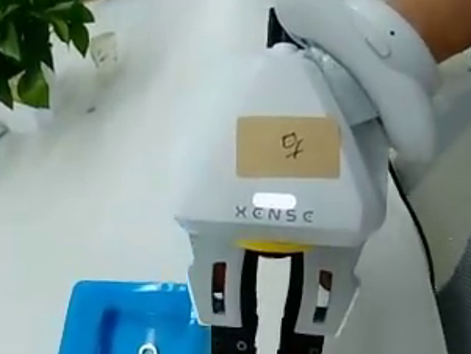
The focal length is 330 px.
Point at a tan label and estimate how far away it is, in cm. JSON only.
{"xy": [277, 146], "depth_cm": 8.0}
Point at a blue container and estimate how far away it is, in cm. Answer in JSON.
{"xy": [135, 342], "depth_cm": 28.1}
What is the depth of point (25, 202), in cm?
40.6
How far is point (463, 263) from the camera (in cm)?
32.5
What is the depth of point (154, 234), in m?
0.36
